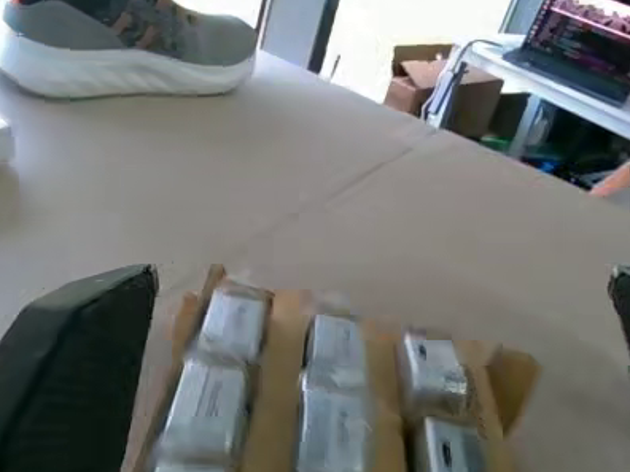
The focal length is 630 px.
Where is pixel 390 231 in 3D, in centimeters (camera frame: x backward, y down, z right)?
(-46.6, -0.3, 5.6)

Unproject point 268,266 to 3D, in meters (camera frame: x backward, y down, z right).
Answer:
(-0.384, 0.019, -0.029)

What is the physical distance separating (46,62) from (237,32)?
21.1 centimetres

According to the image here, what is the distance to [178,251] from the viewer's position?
374 millimetres

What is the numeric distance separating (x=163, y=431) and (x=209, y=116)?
0.408m

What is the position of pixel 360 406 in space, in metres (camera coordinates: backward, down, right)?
(-0.218, 0.060, 0.016)

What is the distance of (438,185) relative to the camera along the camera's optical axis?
22.41 inches

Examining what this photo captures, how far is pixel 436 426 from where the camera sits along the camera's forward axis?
222 millimetres

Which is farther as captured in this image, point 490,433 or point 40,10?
point 40,10

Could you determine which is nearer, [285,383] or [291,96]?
[285,383]

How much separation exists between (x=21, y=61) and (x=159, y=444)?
1.293ft

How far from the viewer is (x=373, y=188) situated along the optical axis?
0.528m

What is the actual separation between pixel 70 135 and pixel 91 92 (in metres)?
0.072

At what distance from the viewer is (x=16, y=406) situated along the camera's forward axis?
6.1 centimetres

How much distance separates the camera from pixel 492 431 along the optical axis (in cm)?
24.8

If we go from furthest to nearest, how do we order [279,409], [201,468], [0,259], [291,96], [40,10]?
[291,96], [40,10], [0,259], [279,409], [201,468]

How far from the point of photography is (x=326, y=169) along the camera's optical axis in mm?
535

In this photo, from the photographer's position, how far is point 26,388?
0.063 m

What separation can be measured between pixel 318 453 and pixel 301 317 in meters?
0.079

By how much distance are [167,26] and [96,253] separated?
0.274 meters

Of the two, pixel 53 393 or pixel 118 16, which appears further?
pixel 118 16

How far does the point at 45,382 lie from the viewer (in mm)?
65

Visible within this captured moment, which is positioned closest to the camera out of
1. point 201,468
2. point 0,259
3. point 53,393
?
point 53,393
